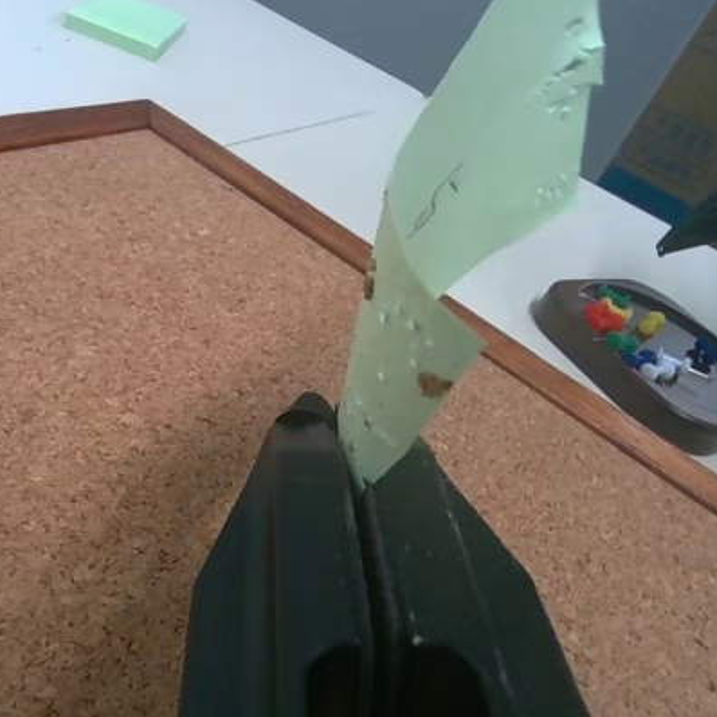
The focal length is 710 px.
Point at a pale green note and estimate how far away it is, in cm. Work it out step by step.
Pixel: (117, 17)
Opposite edges: (83, 5), (176, 41)
Span in pixels = √((176 - 83)² + (41 - 5)²) = 100 px
Actual span ≈ 5.6 cm
Distance from the camera = focal length · actual span / span in pixels = 710 · 5.6 / 100 = 39.8 cm
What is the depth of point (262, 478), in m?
0.07
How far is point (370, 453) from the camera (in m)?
0.07
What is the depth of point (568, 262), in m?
0.38
